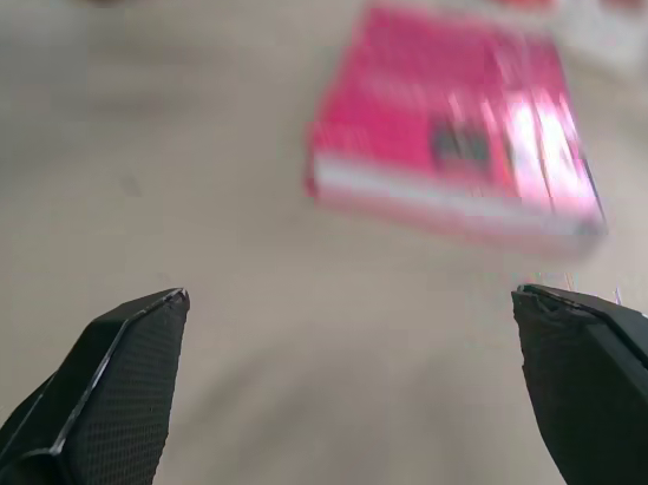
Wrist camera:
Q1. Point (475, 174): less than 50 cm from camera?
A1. yes

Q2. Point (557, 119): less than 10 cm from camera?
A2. no

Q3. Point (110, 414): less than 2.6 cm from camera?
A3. no

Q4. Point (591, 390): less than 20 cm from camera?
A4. yes

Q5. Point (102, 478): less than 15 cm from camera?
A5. yes

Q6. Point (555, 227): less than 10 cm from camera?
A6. no

